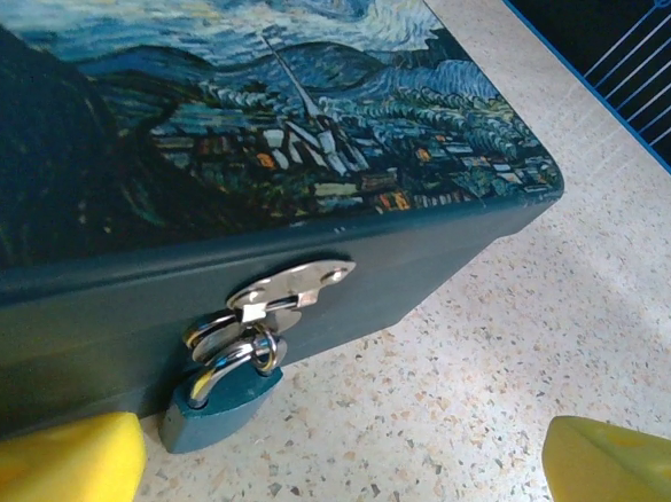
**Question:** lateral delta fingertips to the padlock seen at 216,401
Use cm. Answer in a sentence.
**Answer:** The lateral offset of the padlock seen at 216,401 from the gripper fingertips is 2.6 centimetres left.

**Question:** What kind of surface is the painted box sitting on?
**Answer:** It is sitting on a pale, speckled surface with small brown and grey flecks.

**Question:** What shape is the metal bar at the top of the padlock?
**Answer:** Curved, like a U

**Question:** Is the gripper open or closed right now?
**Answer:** Open

